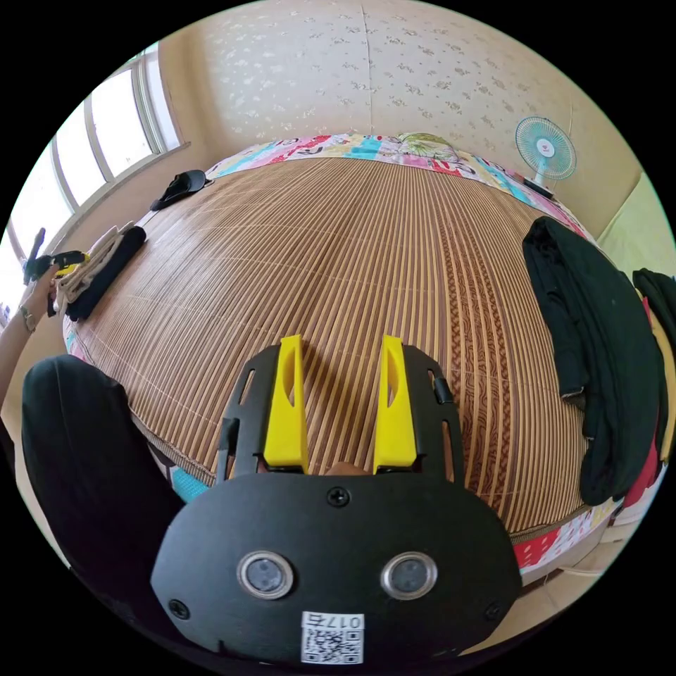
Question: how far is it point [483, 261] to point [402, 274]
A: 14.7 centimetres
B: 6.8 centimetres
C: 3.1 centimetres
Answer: A

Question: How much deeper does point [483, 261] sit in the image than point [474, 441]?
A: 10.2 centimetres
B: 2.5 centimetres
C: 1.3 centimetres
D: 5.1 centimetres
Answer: A

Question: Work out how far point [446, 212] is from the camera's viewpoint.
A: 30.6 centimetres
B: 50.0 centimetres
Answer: A

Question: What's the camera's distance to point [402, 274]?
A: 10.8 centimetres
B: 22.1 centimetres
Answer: B

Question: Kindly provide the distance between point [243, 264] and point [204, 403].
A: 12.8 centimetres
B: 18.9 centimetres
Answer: B

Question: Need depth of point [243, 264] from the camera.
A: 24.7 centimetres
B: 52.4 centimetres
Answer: A

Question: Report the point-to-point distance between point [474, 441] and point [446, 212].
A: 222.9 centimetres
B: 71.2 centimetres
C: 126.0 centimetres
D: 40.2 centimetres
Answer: D

